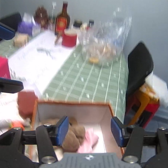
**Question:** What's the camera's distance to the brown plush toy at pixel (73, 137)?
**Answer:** Approximately 332 millimetres.

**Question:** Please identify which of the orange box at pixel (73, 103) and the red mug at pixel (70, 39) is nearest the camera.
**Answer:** The orange box.

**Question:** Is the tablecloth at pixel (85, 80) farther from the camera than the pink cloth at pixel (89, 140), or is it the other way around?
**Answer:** The tablecloth.

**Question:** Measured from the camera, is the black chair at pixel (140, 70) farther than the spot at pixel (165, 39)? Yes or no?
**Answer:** No.

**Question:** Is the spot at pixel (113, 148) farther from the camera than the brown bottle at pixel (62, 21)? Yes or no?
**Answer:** No.

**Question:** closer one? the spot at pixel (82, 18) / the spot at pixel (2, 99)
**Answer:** The spot at pixel (2, 99).

